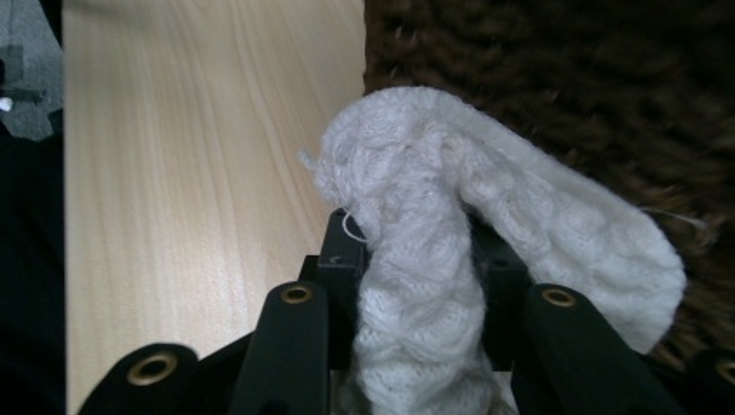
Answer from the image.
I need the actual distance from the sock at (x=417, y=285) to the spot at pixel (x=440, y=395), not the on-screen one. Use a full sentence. Taking depth into account, the sock at (x=417, y=285) and the spot at pixel (x=440, y=395) are 21 mm apart.
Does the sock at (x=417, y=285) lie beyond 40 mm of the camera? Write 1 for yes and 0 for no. 1
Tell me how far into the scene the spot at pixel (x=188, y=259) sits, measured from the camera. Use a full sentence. Along the camera's viewing axis, the spot at pixel (x=188, y=259) is 136 mm out.
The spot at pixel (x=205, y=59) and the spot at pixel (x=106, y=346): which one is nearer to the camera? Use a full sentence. Looking at the spot at pixel (x=205, y=59) and the spot at pixel (x=106, y=346), what sits nearer the lens is the spot at pixel (x=106, y=346).
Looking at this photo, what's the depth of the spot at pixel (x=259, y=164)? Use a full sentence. Looking through the camera, the spot at pixel (x=259, y=164) is about 156 mm away.
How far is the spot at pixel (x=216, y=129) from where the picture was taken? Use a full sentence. The distance from the camera to the spot at pixel (x=216, y=129) is 163 mm.
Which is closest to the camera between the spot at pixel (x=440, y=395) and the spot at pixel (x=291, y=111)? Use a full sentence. Between the spot at pixel (x=440, y=395) and the spot at pixel (x=291, y=111), the one more in the foreground is the spot at pixel (x=440, y=395).
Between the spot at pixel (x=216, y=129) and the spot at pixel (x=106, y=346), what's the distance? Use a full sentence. In the real scene, the spot at pixel (x=216, y=129) and the spot at pixel (x=106, y=346) are separated by 91 mm, point to point.
